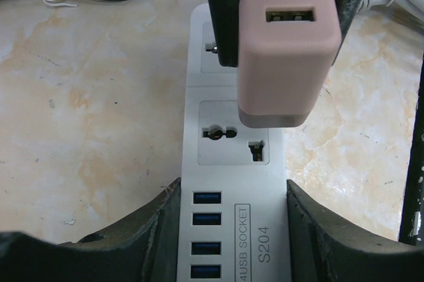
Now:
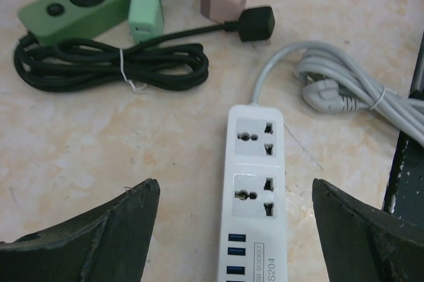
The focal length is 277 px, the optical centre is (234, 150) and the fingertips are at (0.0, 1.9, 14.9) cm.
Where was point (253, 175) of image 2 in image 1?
[231, 101]
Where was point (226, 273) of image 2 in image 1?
[191, 253]
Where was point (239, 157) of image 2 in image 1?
[208, 78]
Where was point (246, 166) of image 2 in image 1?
[219, 90]
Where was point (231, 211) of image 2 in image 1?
[196, 158]
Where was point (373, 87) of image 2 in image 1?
out of view
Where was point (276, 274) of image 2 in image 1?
[271, 251]
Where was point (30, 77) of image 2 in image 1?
out of view
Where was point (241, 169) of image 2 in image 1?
[210, 94]
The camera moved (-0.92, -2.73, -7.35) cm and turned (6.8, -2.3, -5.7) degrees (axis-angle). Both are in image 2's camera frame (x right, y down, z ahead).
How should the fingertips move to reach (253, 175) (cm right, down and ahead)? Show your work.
Match in image 1: (231, 101)
Lens distortion: small
Corrected for the turn = (231, 101) rotated by (-6.8, 2.3, 5.7) degrees = (245, 135)
Parallax in y = 135 - 175 = -40 px
Pixels from centre = 135 - 150 = -15 px
Depth = (focal length * move down - pixels from centre * move ahead) / parallax = (277 * (-2.73) - (-15) * (-7.35)) / (-40) = (-756.21 - 110.25) / (-40) = -866.46 / (-40) = 21.7 cm
Right of the camera = (x - centre x) * depth / focal length = (253 - 234) * 21.7 / 277 = 1.5 cm
Down from the camera = (y - centre y) * depth / focal length = (175 - 150) * 21.7 / 277 = 2.0 cm
Offset = (right, down, depth) - fingertips = (1.5, 2.0, 21.7) - (0.0, 1.9, 14.9) = (1.5, 0.1, 6.8) cm
If I closed now, would that point be between the fingertips? no
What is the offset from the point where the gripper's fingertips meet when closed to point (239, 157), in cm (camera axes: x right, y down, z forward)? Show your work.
Match in image 1: (208, 78)
Lens distortion: small
Corrected for the turn = (208, 78) rotated by (-6.8, 2.3, 5.7) degrees = (225, 111)
Parallax in y = 111 - 157 = -46 px
Pixels from centre = 111 - 150 = -39 px
Depth = (focal length * move down - pixels from centre * move ahead) / parallax = (277 * (-2.73) - (-39) * (-7.35)) / (-46) = (-756.21 - 286.65) / (-46) = -1042.86 / (-46) = 22.7 cm
Right of the camera = (x - centre x) * depth / focal length = (239 - 234) * 22.7 / 277 = 0.4 cm
Down from the camera = (y - centre y) * depth / focal length = (157 - 150) * 22.7 / 277 = 0.6 cm
Offset = (right, down, depth) - fingertips = (0.4, 0.6, 22.7) - (0.0, 1.9, 14.9) = (0.4, -1.3, 7.8) cm
If I closed now, would that point be between the fingertips? no
